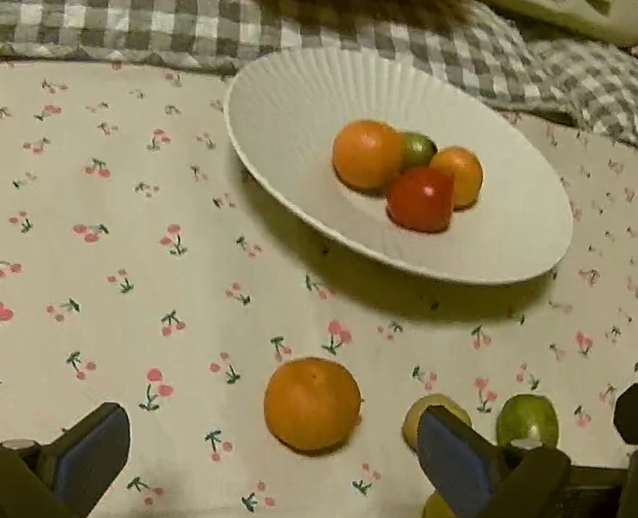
What is the distance between the camera and the point at (268, 326)?
A) 48.2 centimeters
B) 13.7 centimeters
C) 25.7 centimeters
D) 7.3 centimeters
=> C
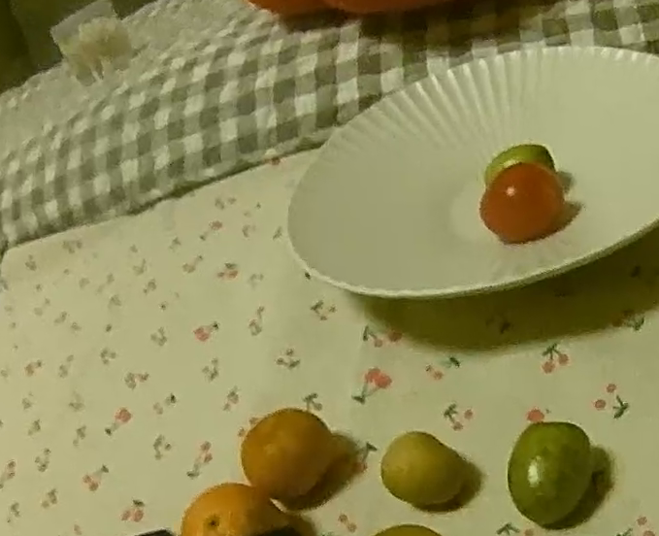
What is the distance between the camera and the point at (172, 23)?
A) 161.0 centimeters
B) 41.7 centimeters
C) 81.9 centimeters
D) 21.2 centimeters
=> C
